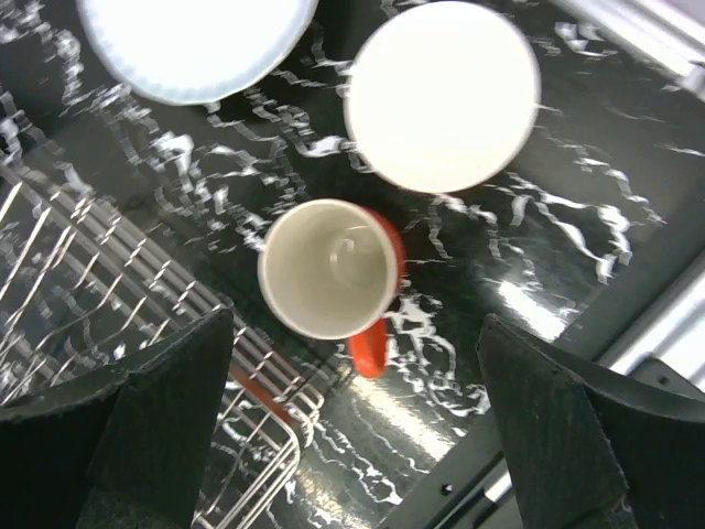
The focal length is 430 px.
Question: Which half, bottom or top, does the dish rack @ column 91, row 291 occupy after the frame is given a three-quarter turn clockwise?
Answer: bottom

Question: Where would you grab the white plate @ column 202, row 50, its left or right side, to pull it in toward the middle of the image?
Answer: right

